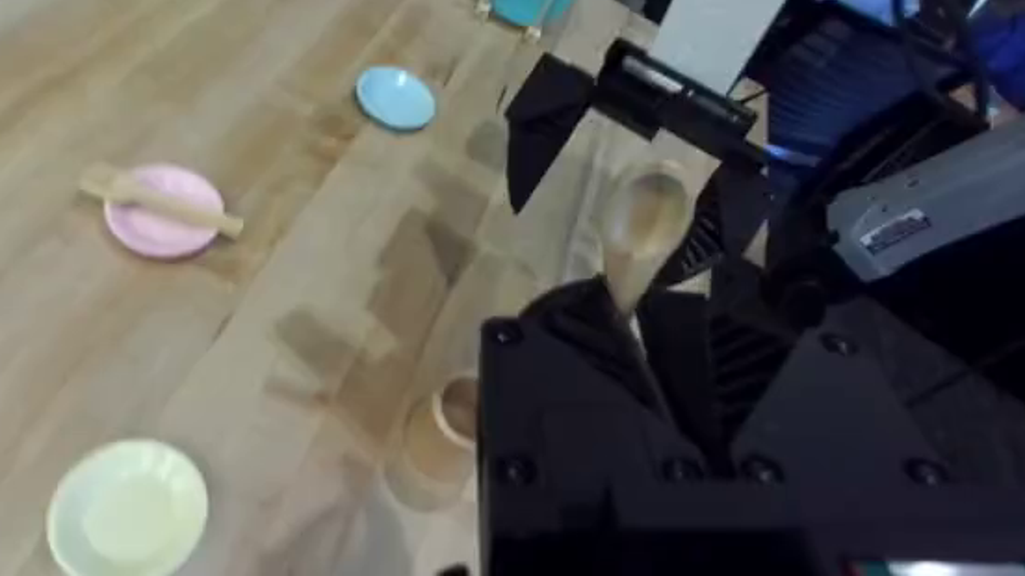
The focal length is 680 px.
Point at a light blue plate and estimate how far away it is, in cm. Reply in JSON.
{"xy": [394, 97], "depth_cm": 66.8}
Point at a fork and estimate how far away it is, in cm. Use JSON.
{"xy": [158, 203], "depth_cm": 48.8}
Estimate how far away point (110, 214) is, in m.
0.473
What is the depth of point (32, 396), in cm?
40.0
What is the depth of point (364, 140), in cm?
62.5
